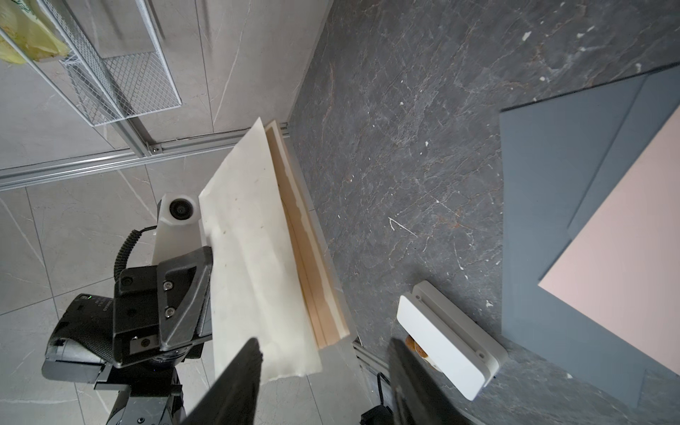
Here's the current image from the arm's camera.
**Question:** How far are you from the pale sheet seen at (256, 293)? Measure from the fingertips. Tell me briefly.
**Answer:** About 6.1 cm.

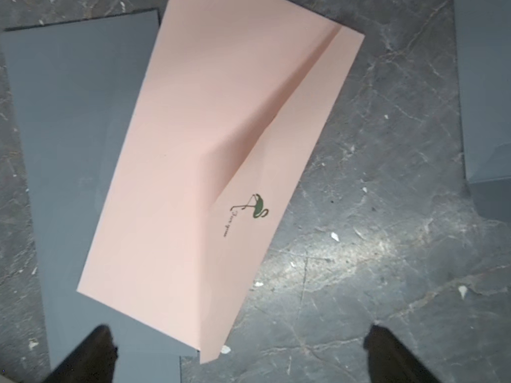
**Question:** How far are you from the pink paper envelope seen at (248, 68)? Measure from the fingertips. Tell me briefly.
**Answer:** About 13.8 cm.

